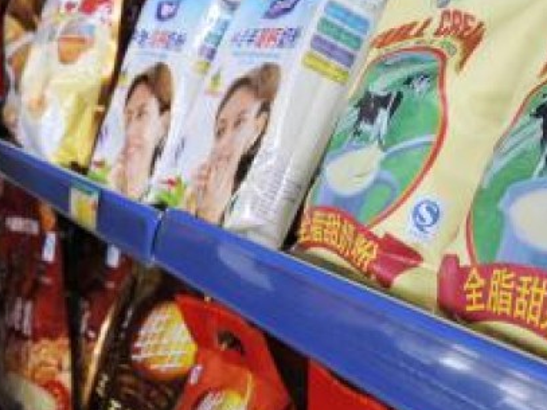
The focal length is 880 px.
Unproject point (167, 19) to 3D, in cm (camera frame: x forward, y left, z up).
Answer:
(115, 14, 24)

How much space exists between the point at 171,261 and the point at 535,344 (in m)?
0.44

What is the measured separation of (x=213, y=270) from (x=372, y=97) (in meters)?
0.21

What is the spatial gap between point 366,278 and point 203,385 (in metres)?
0.38

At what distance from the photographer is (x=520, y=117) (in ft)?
2.08

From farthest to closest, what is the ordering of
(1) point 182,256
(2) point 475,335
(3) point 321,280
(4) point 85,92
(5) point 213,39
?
(4) point 85,92 → (5) point 213,39 → (1) point 182,256 → (3) point 321,280 → (2) point 475,335

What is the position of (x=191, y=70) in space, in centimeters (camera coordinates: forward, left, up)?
(108, 10, 16)

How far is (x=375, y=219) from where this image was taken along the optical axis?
711 mm

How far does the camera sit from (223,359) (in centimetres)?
101

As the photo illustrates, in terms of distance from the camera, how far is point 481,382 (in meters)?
0.50

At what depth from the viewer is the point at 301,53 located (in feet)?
2.77

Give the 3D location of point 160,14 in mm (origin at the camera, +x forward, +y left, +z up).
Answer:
(1169, 149, 247)

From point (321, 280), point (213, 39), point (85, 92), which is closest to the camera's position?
point (321, 280)

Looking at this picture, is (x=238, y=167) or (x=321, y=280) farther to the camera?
(x=238, y=167)

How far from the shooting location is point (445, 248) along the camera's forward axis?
650 millimetres

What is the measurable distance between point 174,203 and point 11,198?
42.8 inches

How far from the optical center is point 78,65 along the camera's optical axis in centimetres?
136

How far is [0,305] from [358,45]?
4.19 ft

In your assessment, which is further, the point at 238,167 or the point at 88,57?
the point at 88,57

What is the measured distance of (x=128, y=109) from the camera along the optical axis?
1188 mm

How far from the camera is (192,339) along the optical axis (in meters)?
1.12

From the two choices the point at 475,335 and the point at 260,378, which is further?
the point at 260,378

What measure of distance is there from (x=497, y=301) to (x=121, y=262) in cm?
105
